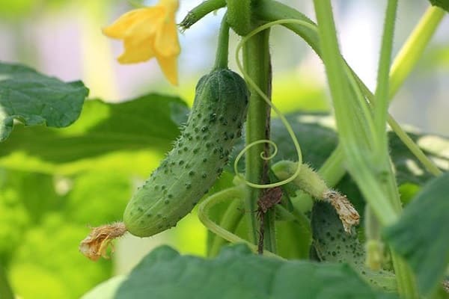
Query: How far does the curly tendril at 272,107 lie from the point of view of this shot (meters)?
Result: ~0.666 m
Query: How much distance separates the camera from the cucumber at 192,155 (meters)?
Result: ~0.656 m
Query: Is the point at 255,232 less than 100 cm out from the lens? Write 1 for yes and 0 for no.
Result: 1
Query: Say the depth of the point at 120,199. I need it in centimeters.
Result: ~94.4 cm
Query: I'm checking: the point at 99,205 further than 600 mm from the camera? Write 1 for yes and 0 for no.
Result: 1
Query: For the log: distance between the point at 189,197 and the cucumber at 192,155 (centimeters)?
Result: ~2.3 cm
